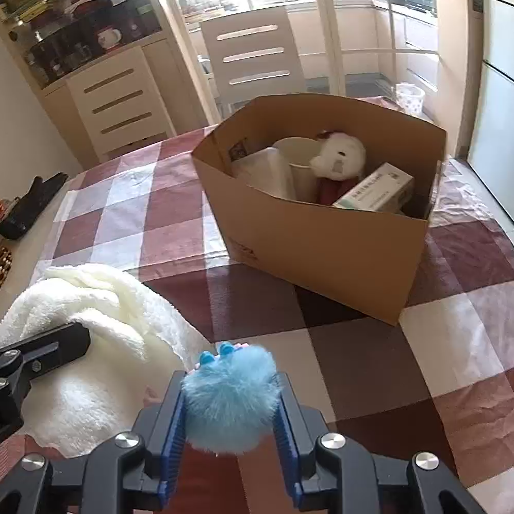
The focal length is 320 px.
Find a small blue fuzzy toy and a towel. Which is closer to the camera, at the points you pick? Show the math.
Small blue fuzzy toy: at (230, 412), depth ≈ 9.6 cm
Towel: at (95, 349), depth ≈ 15.5 cm
Comparison: 9.6 < 15.5
Answer: small blue fuzzy toy
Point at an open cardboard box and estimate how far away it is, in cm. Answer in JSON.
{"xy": [317, 249], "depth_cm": 28.0}
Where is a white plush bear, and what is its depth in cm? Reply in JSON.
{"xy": [341, 156], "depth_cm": 29.9}
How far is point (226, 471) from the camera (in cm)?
27.9
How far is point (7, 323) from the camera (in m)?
0.132
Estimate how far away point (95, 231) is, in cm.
54.2
